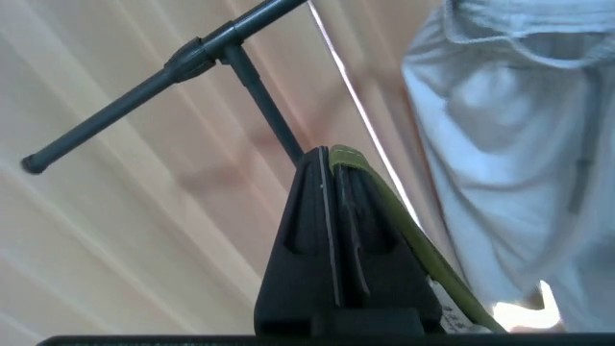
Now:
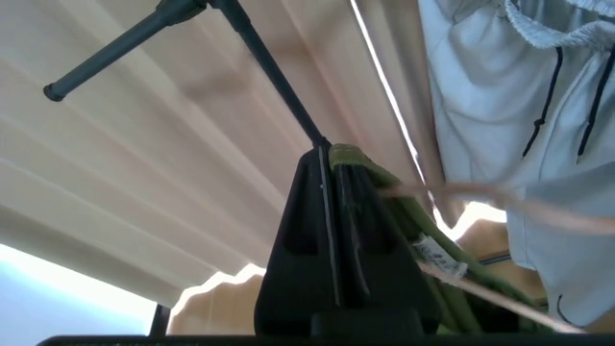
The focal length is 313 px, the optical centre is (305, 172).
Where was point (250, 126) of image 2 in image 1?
[248, 224]
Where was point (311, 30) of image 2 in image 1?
[312, 114]
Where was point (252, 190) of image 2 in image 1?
[248, 308]
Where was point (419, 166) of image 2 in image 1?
hidden
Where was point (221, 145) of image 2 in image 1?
[214, 249]
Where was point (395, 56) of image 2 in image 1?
[395, 139]
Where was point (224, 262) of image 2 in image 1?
out of view
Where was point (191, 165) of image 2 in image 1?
[177, 278]
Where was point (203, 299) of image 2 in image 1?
out of view
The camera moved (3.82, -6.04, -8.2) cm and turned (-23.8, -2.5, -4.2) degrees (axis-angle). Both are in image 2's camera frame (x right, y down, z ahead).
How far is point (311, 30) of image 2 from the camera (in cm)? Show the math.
In image 1: (312, 114)
Lens distortion: small
Without the rotation = (312, 114) rotated by (23.8, 2.5, 4.2) degrees = (339, -40)
Parallax in y = -40 − 30 = -70 px
Pixels from centre = -40 − 172 = -212 px
Depth = (focal length × move down − pixels from centre × move ahead) ÷ parallax = (313 × (-6.04) − (-212) × (-8.2)) ÷ (-70) = (-1890.52 − 1738.4) ÷ (-70) = -3628.92 ÷ (-70) = 51.8 cm
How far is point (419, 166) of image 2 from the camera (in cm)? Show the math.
In image 1: hidden, so can't triangulate
Depth ≈ 85.5 cm
